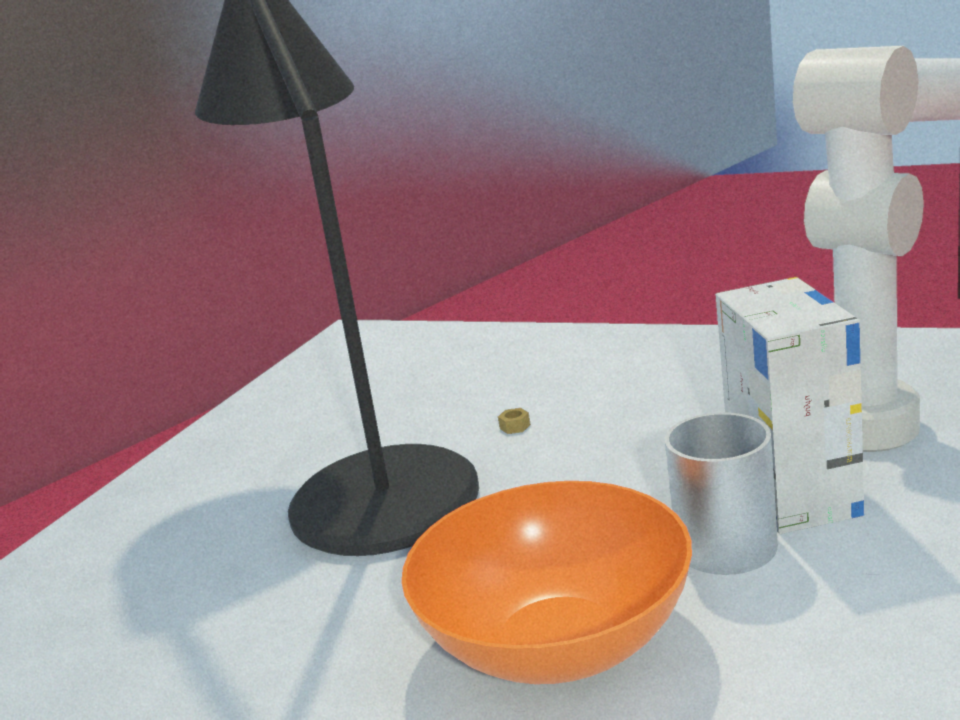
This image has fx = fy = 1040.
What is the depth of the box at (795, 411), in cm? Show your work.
Real size ≈ 18.3 cm
Edge pixels: (785, 279), (805, 528)
Size in pixels = sqrt((805 - 785)^2 + (528 - 279)^2) = 250 px
Depth = focal length * real size / size in pixels = 1040 * 18.3 / 250 = 76.1 cm
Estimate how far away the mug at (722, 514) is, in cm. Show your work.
Real size ≈ 11.3 cm
Edge pixels: (716, 413), (726, 574)
Size in pixels = sqrt((726 - 716)^2 + (574 - 413)^2) = 161 px
Depth = focal length * real size / size in pixels = 1040 * 11.3 / 161 = 73.0 cm
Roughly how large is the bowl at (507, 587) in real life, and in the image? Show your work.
Real size ≈ 17.7 cm
Edge pixels: (407, 601), (689, 564)
Size in pixels = sqrt((689 - 407)^2 + (601 - 564)^2) = 284 px
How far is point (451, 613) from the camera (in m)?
0.690
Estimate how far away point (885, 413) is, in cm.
82.1
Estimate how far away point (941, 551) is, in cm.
70.3
